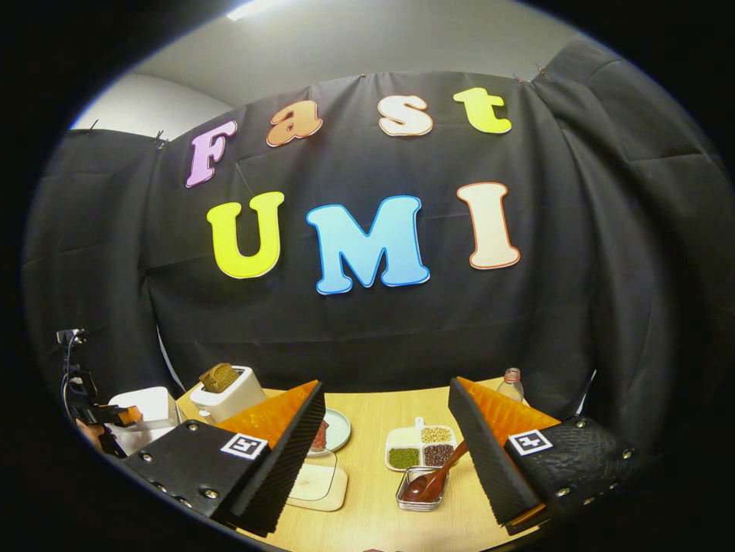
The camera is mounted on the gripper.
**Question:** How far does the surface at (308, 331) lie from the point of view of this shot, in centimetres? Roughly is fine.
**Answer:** Depth: 76 centimetres.

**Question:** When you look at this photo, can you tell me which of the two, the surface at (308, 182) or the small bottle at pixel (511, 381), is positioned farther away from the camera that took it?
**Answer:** The surface at (308, 182) lies farther out.

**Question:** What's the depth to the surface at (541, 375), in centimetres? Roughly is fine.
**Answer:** About 60 centimetres.

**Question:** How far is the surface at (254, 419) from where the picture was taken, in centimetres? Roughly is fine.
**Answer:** I'd estimate 9 centimetres.

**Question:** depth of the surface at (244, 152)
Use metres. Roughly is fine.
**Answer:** Approximately 0.76 metres.

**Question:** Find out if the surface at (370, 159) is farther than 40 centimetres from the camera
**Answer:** yes

